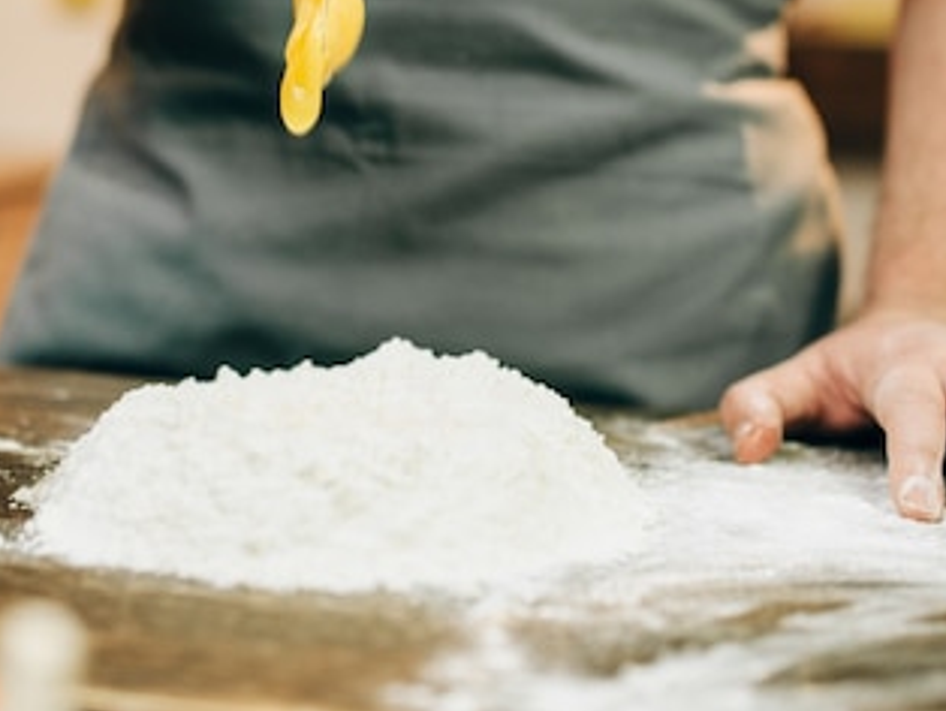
Given the surface at <760, 64> and the mound of white flour at <341, 480>, the farther one from the lens is the surface at <760, 64>.
The depth of the egg yolk at <317, 13> is 39.8 in.
From where the picture was taken, the surface at <360, 91> is about 47.3 in away.
In the real scene, the surface at <360, 91> and the mound of white flour at <341, 480> are separated by 13.4 in, point to point.
The z-distance from the camera to the surface at <94, 317> is 47.8 in.
As the crow flies, the surface at <760, 64> to the egg yolk at <317, 13> is 12.7 in.
Relative to the camera, the surface at <173, 447> sits at a depth of 36.1 in.
